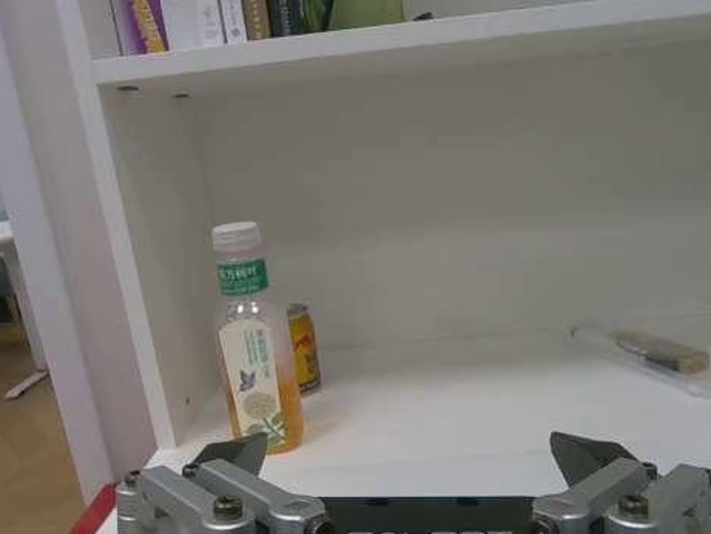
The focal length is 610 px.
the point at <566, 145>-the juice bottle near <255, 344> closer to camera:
juice bottle near <255, 344>
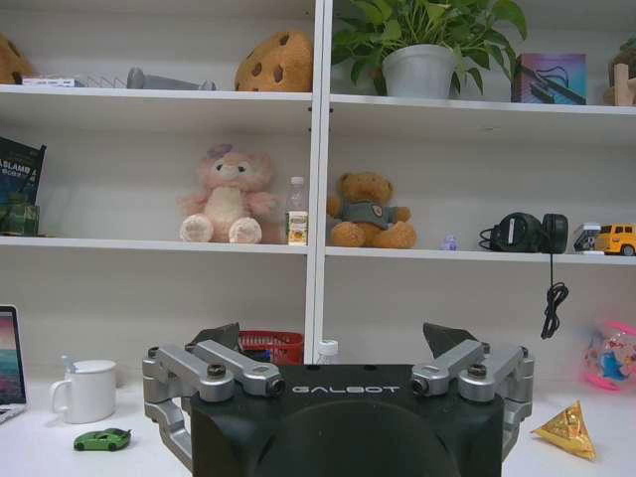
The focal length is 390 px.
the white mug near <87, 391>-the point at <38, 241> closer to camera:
white mug near <87, 391>
